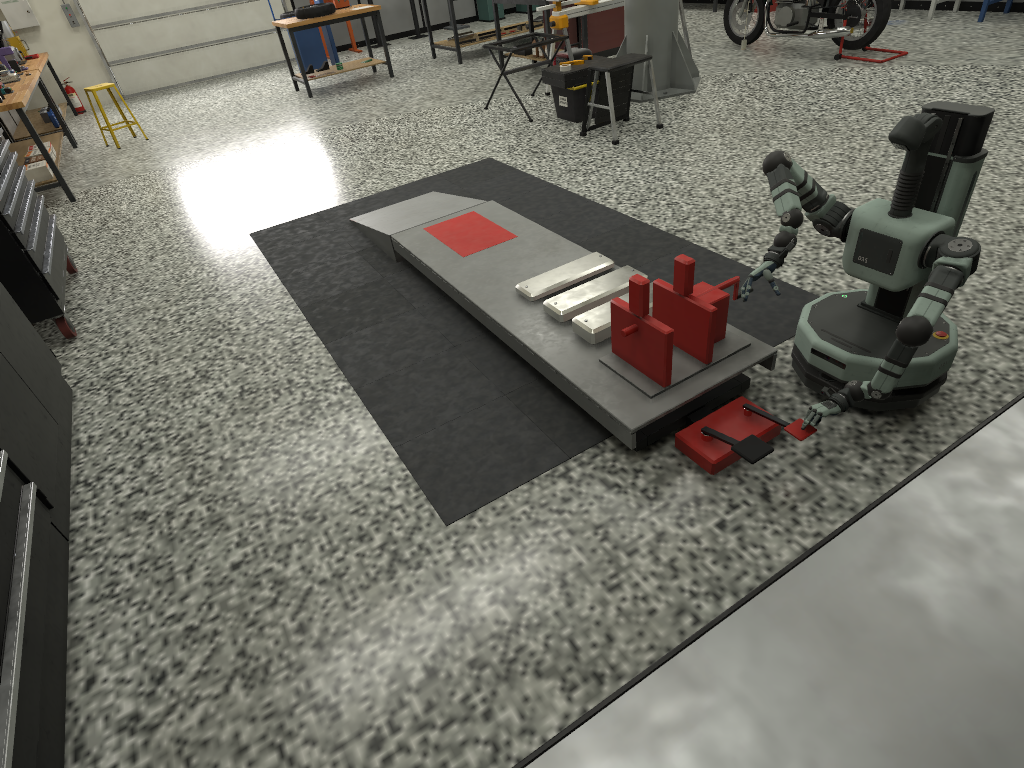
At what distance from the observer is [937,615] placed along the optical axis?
64.0cm

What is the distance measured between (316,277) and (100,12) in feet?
30.100

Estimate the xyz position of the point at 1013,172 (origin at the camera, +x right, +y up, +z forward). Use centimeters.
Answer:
(304.2, 128.3, 362.3)

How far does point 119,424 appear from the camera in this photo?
273.2cm

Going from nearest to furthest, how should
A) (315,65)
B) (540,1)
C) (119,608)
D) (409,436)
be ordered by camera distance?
(119,608)
(409,436)
(540,1)
(315,65)

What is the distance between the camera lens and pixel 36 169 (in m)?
5.484

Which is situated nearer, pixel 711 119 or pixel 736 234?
pixel 736 234

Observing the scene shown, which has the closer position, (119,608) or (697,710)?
(697,710)

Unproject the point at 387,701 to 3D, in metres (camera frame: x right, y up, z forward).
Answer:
(-0.332, -0.846, 1.590)

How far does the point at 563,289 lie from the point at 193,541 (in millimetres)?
1836

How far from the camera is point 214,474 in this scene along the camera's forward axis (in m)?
2.384

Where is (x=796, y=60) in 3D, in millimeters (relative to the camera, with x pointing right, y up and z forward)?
(3062, 3482, 6427)

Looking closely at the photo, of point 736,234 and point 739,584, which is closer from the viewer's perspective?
point 739,584

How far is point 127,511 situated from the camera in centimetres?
228.0

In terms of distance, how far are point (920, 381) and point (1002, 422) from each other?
1419 mm

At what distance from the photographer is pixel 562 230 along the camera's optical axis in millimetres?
3767

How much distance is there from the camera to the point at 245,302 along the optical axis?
3.543 meters

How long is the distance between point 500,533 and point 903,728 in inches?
58.42

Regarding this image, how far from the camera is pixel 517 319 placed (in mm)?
2654

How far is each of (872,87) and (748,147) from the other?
6.034 feet

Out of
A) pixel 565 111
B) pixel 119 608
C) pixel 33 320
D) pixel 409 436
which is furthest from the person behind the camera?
pixel 565 111

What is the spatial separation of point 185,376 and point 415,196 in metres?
2.307

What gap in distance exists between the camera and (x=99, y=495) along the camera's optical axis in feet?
7.779
